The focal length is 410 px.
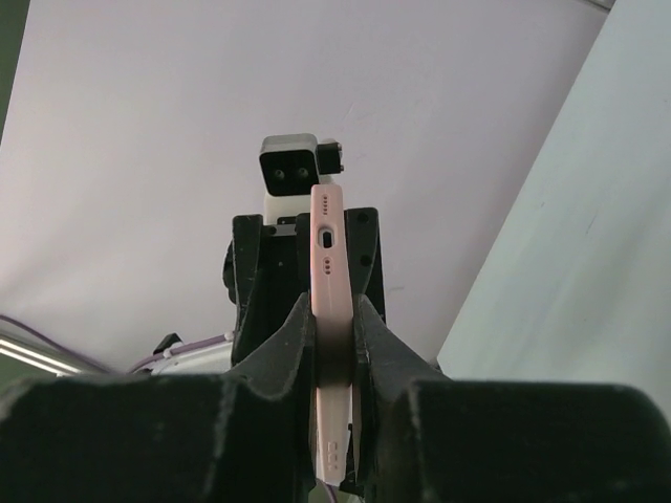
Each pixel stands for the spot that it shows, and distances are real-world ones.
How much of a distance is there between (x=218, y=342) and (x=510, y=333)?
0.38 metres

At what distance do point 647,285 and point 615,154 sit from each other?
0.20m

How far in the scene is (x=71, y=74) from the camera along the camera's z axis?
73.9cm

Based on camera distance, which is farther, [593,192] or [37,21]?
[37,21]

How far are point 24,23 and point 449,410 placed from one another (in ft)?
3.27

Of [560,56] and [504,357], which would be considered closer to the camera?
[504,357]

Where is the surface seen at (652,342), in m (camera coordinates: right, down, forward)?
(0.255, 0.072, 0.330)

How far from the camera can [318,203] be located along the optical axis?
0.486 feet

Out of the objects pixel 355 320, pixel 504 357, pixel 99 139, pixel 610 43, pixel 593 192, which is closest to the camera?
pixel 355 320

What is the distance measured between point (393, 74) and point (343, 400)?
70.1cm

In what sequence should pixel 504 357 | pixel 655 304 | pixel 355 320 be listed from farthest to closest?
pixel 504 357 > pixel 655 304 > pixel 355 320

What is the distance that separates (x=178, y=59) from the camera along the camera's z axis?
726 millimetres

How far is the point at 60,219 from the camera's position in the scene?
79.9 centimetres

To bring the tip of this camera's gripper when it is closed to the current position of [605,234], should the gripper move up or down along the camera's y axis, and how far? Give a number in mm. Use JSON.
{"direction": "up", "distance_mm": 39}

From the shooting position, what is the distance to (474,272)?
2.570 ft

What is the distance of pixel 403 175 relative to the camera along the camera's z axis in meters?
0.75

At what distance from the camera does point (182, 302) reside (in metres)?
0.82

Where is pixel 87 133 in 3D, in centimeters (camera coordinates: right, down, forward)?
(-47.4, -22.7, 76.1)

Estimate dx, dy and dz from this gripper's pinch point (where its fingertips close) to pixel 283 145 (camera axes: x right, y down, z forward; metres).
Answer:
(-0.041, -0.099, 0.157)

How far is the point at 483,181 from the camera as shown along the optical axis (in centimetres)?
74.8

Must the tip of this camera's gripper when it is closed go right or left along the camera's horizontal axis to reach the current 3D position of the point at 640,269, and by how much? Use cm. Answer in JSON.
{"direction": "right", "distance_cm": 27.8}

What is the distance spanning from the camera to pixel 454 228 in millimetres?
768

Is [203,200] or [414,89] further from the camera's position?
[203,200]

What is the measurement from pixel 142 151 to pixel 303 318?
0.77 m

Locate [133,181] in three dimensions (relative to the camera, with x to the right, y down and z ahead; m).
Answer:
(-0.394, -0.138, 0.776)

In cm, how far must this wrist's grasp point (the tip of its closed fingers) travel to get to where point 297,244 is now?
15.2

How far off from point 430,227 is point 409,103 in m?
0.23
